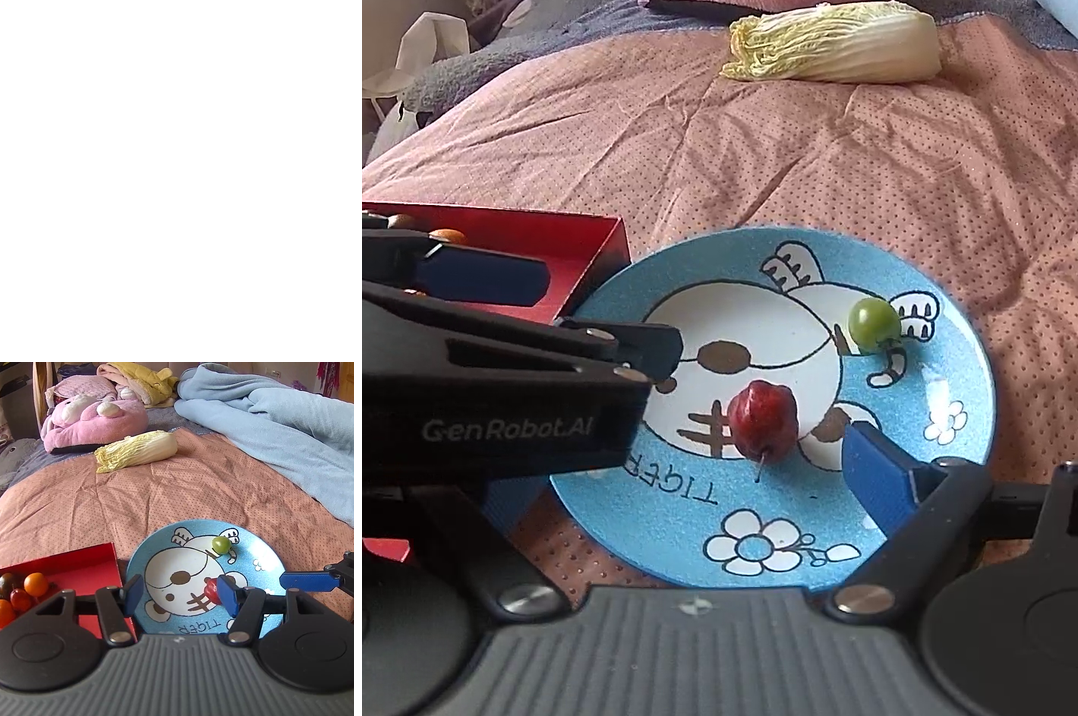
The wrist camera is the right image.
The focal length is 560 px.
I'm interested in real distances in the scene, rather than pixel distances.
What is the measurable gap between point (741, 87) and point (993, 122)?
226 millimetres

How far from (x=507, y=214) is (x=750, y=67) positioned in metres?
0.290

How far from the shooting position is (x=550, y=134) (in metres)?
0.460

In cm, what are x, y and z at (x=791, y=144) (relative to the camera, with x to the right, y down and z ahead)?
(5.5, -15.9, 40.3)

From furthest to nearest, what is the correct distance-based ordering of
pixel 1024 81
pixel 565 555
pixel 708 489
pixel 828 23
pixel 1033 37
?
1. pixel 1033 37
2. pixel 828 23
3. pixel 1024 81
4. pixel 708 489
5. pixel 565 555

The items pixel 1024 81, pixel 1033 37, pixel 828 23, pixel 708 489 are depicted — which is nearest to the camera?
pixel 708 489

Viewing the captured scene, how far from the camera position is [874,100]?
0.430 m

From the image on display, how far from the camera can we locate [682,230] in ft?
1.143

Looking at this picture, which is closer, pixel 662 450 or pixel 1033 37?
pixel 662 450

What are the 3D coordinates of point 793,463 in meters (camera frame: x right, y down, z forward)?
(0.032, 0.046, 0.245)

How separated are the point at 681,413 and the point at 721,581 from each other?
91 mm

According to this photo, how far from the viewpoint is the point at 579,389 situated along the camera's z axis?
0.100 m

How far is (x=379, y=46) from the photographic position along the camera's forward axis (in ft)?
3.742

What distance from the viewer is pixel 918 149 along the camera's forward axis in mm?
379

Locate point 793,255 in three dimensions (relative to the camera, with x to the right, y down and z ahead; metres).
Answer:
(0.041, -0.056, 0.308)

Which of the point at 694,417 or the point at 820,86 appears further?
the point at 820,86

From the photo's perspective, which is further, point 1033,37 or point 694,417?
point 1033,37

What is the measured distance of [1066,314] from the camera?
0.263 metres

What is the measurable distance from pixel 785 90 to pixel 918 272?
267mm

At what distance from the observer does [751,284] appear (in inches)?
12.30

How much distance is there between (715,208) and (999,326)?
196mm

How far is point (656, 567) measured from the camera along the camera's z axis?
19.8 centimetres

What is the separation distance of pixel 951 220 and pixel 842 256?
87 millimetres
